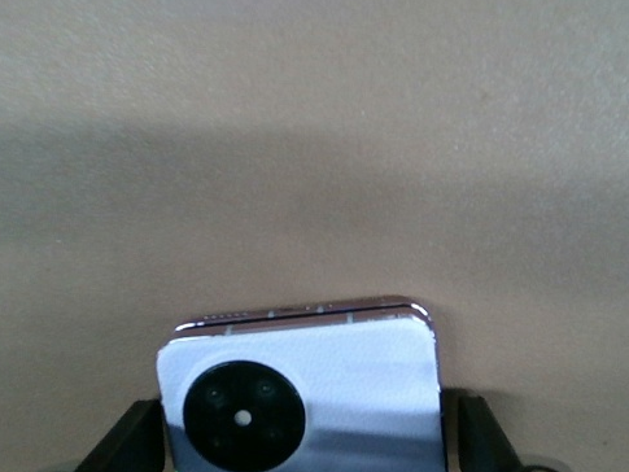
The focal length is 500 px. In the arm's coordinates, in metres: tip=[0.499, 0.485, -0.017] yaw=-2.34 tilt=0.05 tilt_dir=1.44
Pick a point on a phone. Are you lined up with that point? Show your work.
Phone: at (305, 413)
Spot straight below the gripper: (311, 406)
Error right in the picture ≈ 0.002 m
Error up in the picture ≈ 0.018 m
Picture right, in the arm's axes = (cos(yaw), sin(yaw)) = (cos(-2.34), sin(-2.34)) = (-0.696, -0.718)
Picture up, in the arm's axes = (-sin(yaw), cos(yaw)) = (0.718, -0.696)
Move = error right × picture right + error up × picture up = 0.002 × (-0.696, -0.718) + 0.018 × (0.718, -0.696) = (0.012, -0.014) m
Target = tip + move = (0.499, 0.485) + (0.012, -0.014) = (0.511, 0.471) m
Distance to move = √(0.012² + (-0.014)²) = 0.018 m
Lined up (within 0.02 m)? 0.018 < 0.02, so yes
